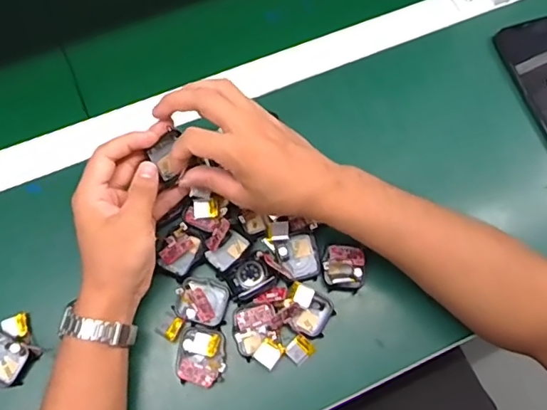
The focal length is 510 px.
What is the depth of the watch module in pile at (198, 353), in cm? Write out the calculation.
Endpoints: (200, 326), (200, 387)
Actual size ≈ 5.2 cm
Apparent size = 387 - 326 = 61 px
Distance = focal length × actual size / apparent size = 510 × 5.2 / 61 = 43.5 cm
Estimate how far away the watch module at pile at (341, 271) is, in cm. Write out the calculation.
Endpoints: (343, 244), (343, 290)
Actual size ≈ 4.1 cm
Apparent size = 290 - 244 = 46 px
Distance = focal length × actual size / apparent size = 510 × 4.1 / 46 = 45.5 cm
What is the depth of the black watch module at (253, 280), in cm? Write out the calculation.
Endpoints: (231, 296), (274, 271)
Actual size ≈ 4.4 cm
Apparent size = √((274 - 231)² + (296 - 271)²) = 50 px
Distance = focal length × actual size / apparent size = 510 × 4.4 / 50 = 44.9 cm
